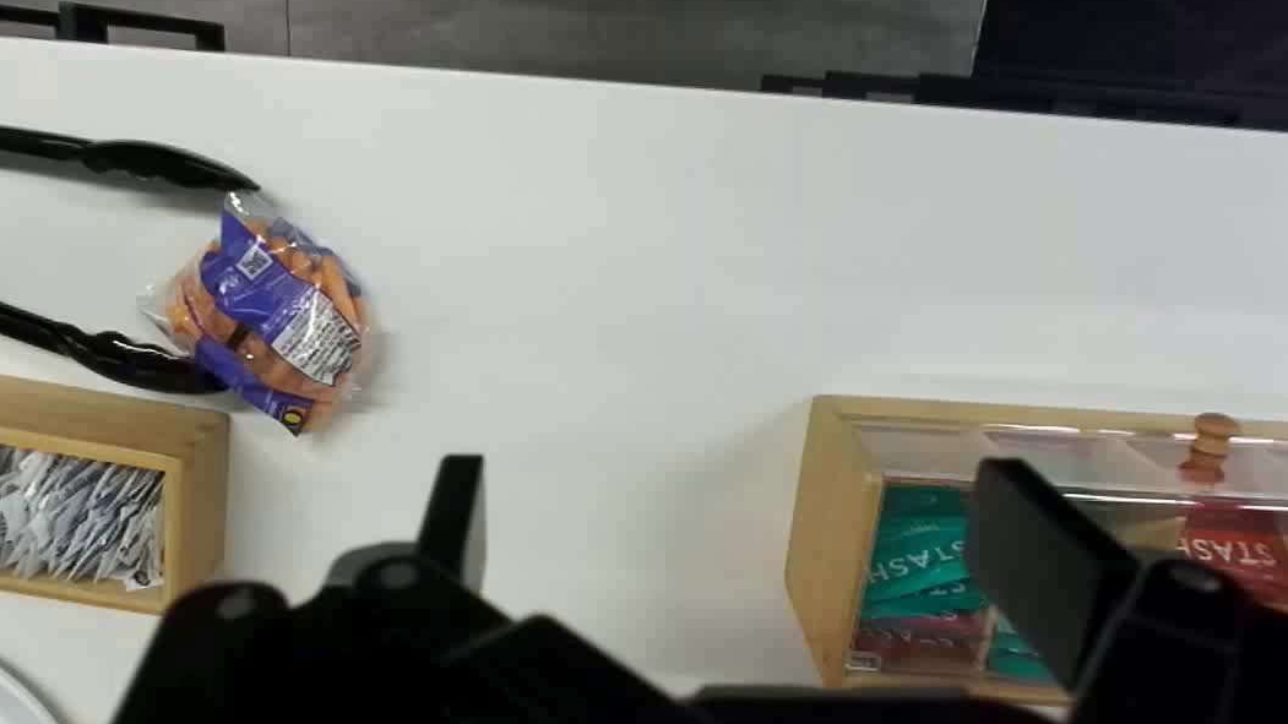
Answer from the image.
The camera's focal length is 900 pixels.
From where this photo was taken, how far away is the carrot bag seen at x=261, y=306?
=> 44 centimetres
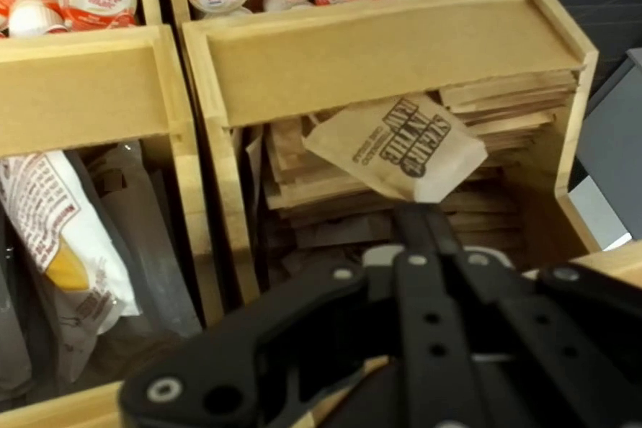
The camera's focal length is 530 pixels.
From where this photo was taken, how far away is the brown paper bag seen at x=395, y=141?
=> 19 centimetres
